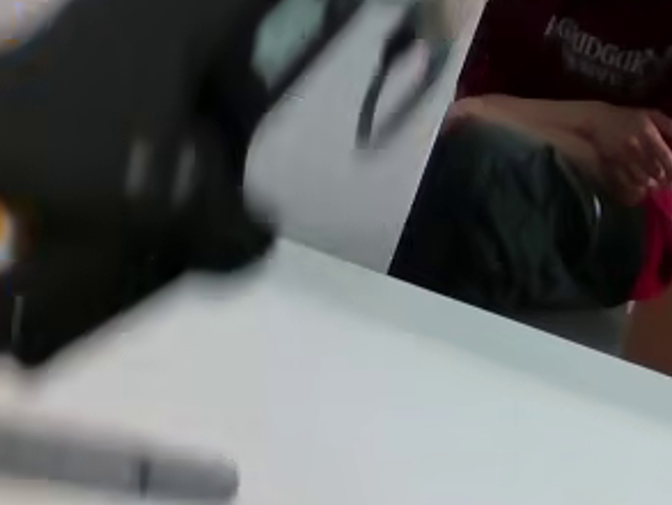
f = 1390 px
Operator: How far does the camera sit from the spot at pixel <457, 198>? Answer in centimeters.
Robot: It's about 175.0 cm away.
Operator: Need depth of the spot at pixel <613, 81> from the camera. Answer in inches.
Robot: I'd say 75.6 in.
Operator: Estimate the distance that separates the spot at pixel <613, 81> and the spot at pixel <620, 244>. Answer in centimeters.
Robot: roughly 22.9 cm
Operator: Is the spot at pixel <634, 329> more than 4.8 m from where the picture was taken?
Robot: no
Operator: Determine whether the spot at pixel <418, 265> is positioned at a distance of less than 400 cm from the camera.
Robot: yes
